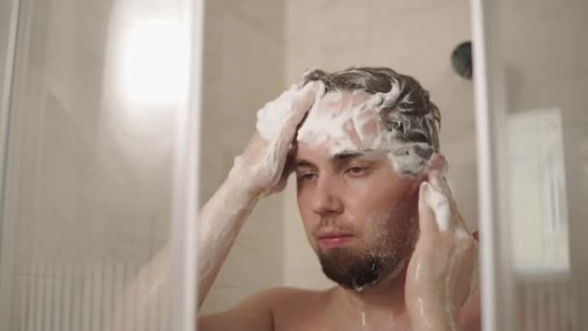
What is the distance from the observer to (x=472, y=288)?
0.69 metres

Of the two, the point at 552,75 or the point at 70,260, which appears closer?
the point at 552,75

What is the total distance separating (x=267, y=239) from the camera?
1.09 m

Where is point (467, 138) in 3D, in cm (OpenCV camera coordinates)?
(28, -4, 92)

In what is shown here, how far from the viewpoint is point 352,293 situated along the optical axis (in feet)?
2.84

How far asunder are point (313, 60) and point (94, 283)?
621mm

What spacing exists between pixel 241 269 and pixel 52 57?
485mm

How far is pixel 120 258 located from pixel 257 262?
383 millimetres

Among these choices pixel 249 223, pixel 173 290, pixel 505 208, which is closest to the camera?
pixel 505 208

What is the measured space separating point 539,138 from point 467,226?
0.20m

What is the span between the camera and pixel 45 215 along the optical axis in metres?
0.81

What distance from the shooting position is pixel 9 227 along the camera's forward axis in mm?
827

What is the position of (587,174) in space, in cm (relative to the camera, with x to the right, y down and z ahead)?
(29, 1, 56)

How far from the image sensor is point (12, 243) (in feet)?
2.70

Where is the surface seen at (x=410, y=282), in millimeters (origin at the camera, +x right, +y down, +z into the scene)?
(148, 148, 718)

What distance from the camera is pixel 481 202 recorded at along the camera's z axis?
0.55m

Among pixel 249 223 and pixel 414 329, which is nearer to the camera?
pixel 414 329

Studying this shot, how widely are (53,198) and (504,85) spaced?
0.62 meters

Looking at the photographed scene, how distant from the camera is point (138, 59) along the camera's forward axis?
2.51ft

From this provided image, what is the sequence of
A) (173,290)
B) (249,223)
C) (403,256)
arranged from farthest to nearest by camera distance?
(249,223) → (403,256) → (173,290)

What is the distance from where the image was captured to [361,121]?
32.7 inches

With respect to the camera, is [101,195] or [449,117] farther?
[449,117]

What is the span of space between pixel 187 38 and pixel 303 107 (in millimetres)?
227
